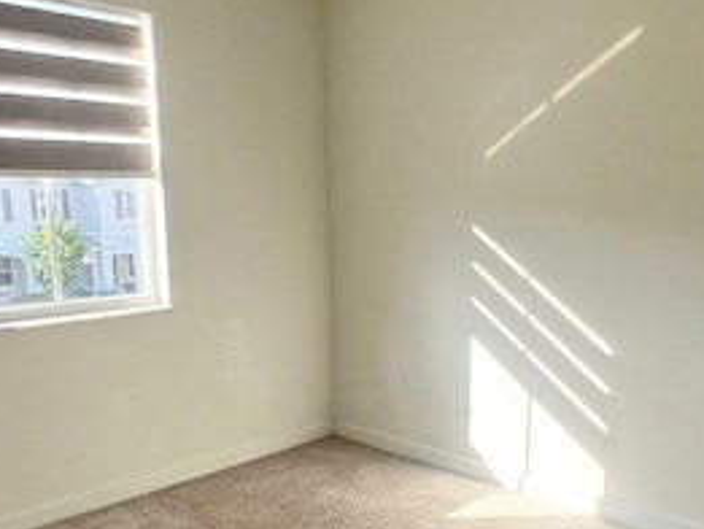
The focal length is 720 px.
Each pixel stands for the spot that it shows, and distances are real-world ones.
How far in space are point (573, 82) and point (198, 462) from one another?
8.12 feet

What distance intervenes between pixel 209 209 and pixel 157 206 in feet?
0.83

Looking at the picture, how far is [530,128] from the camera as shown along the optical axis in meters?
3.14

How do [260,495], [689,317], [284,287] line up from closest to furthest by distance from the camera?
[689,317], [260,495], [284,287]

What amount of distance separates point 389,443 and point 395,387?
33 cm

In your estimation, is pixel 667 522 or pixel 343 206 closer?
pixel 667 522

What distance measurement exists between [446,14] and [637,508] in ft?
7.64

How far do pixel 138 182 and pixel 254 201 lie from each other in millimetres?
594

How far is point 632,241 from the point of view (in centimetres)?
281

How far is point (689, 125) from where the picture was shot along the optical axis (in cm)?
263

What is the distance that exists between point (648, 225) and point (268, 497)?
6.67ft

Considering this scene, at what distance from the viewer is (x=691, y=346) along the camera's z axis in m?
2.65

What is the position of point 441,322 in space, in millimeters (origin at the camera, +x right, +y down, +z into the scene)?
(453, 305, 3590)

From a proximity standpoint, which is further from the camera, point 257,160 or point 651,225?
point 257,160

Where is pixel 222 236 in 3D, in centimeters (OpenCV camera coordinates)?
(-63, -12, 364)

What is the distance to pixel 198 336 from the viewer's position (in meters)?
3.56

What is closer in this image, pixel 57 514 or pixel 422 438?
pixel 57 514

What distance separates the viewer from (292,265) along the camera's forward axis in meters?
3.95

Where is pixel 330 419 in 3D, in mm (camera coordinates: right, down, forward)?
(-118, 931, 4205)

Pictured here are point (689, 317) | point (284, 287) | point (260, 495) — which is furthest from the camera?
point (284, 287)

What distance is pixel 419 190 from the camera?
362 cm

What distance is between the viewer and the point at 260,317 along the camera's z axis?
3821mm

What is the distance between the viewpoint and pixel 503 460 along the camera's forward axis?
3.35m
